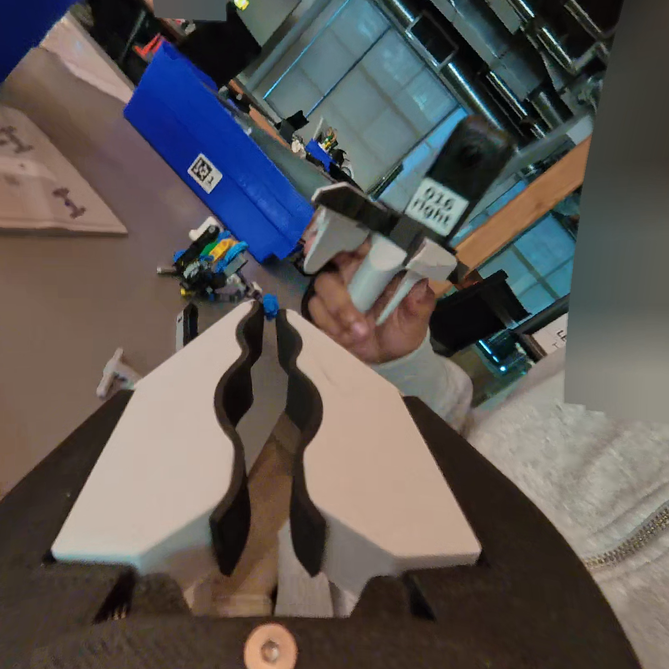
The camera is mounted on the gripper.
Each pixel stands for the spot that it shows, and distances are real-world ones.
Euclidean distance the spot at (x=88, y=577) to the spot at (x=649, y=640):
21cm.
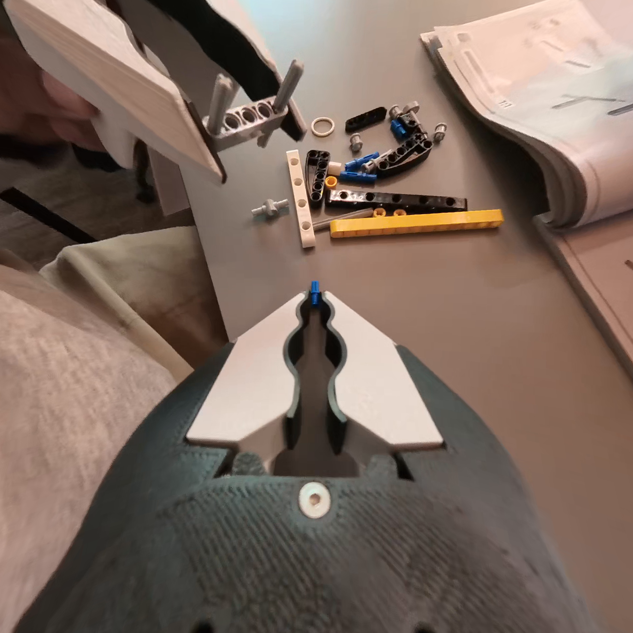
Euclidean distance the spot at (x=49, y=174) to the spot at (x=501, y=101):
144cm.
